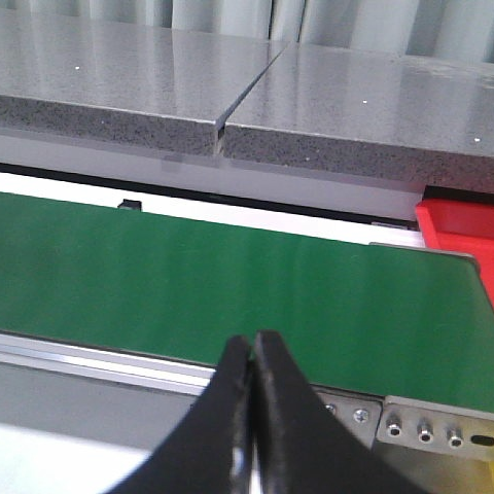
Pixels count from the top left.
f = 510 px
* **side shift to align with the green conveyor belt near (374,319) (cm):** right 6.9
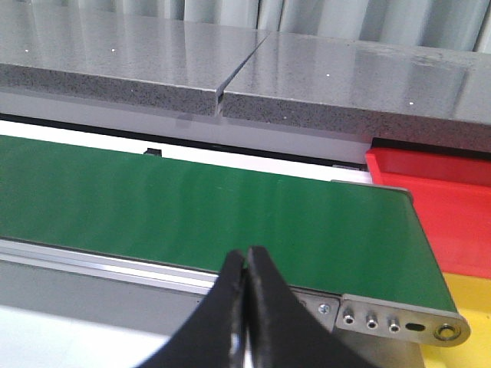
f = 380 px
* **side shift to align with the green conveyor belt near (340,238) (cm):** right 7.2
